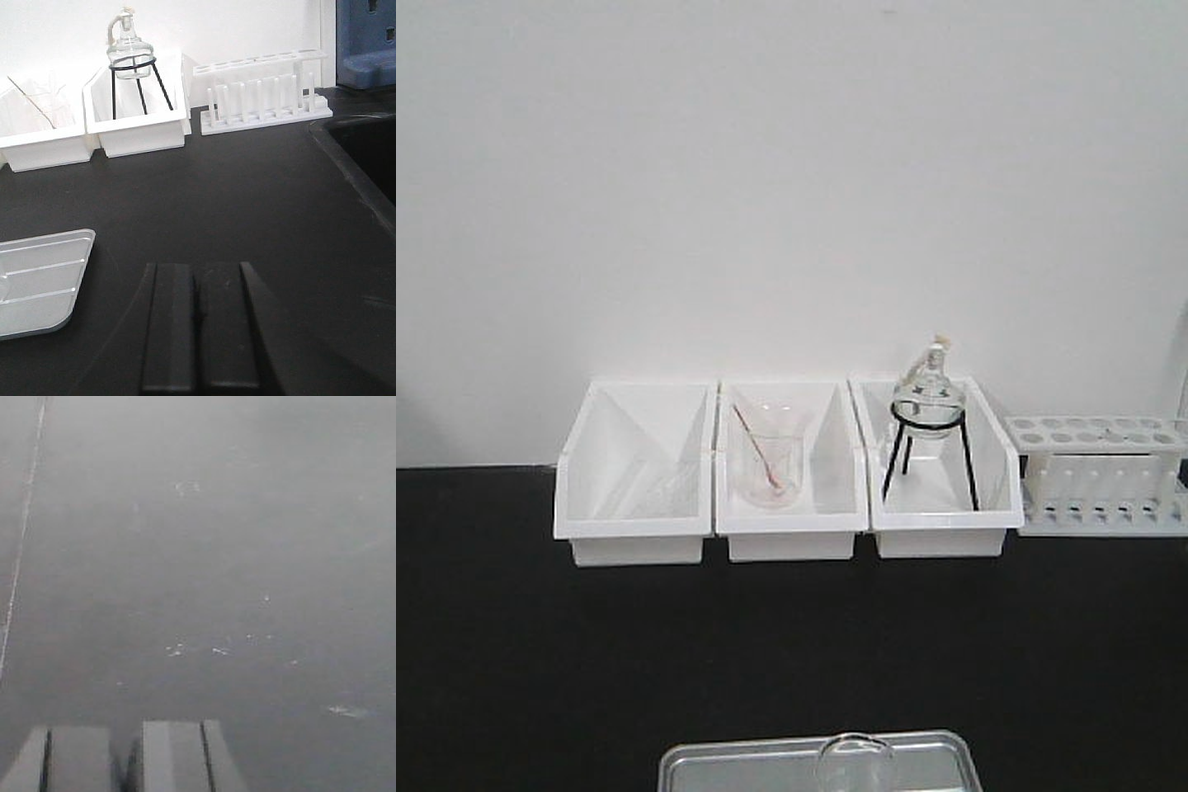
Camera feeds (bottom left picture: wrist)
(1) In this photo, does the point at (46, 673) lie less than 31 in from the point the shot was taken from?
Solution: Yes.
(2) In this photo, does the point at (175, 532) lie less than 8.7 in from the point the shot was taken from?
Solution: No.
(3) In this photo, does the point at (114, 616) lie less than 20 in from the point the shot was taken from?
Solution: Yes.
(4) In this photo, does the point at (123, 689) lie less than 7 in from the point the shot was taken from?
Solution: No.
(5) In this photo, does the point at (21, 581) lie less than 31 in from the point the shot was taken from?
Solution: Yes.
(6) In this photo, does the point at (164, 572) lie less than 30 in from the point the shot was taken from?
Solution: Yes.
